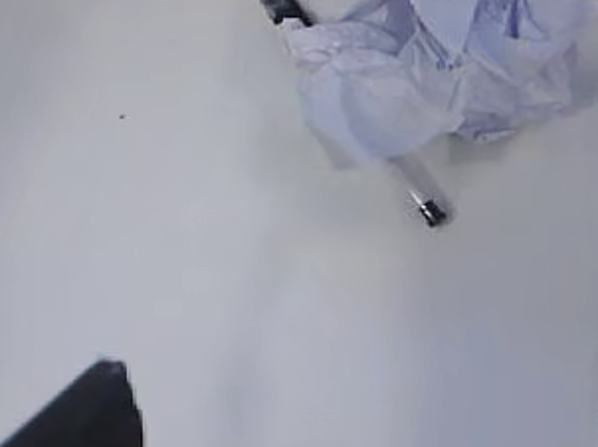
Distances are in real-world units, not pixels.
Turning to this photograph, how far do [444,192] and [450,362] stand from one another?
0.07m

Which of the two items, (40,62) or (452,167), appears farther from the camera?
(40,62)

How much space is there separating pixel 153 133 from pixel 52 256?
0.222 feet

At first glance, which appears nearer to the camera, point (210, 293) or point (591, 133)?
point (591, 133)

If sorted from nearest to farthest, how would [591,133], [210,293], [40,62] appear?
1. [591,133]
2. [210,293]
3. [40,62]

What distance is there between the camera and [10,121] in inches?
17.53

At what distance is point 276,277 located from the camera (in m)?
0.40

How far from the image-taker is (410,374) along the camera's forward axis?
377 millimetres

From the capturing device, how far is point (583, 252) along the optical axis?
36.5cm

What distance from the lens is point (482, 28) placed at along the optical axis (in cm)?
30.9

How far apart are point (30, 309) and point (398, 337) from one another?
0.525ft

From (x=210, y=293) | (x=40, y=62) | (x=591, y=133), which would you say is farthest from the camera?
(x=40, y=62)

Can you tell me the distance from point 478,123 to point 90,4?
190 millimetres

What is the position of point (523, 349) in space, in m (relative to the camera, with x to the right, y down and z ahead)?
(0.085, 0.048, 0.366)

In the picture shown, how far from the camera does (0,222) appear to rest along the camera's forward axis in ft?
1.44

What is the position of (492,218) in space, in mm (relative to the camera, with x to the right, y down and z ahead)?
(76, -2, 377)

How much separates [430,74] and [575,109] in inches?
2.63

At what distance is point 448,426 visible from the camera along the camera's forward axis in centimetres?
37.0

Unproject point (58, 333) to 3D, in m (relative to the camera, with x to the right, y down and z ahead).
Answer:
(-0.100, 0.046, 0.422)

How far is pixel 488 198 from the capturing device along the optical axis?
379 mm

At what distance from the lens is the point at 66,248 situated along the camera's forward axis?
0.43 meters

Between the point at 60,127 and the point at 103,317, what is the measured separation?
8.7cm
